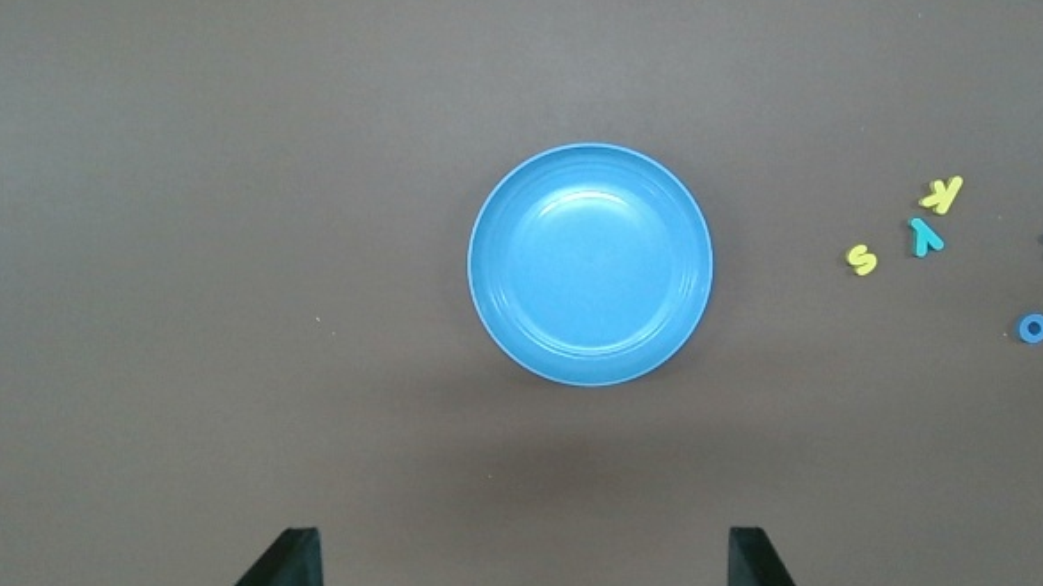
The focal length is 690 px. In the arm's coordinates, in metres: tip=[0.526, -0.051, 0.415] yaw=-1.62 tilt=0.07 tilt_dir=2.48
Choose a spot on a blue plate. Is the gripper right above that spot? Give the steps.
Blue plate: at (590, 263)
Spot straight below the gripper: (577, 287)
Gap right in the picture ≈ 0.011 m
Gap up in the picture ≈ 0.020 m
Picture right, in the arm's axes = (cos(yaw), sin(yaw)) = (cos(-1.62), sin(-1.62)) = (-0.049, -0.999)
Picture up, in the arm's axes = (-sin(yaw), cos(yaw)) = (0.999, -0.049)
Move = gap right * picture right + gap up * picture up = 0.011 * (-0.049, -0.999) + 0.020 * (0.999, -0.049) = (0.019, -0.012) m
New position = tip + move = (0.526, -0.051) + (0.019, -0.012) = (0.545, -0.063) m
Length of the move = sqrt(0.019^2 + (-0.012)^2) = 0.022 m
Lined up (within 0.02 m)? 0.022 >= 0.02, so no
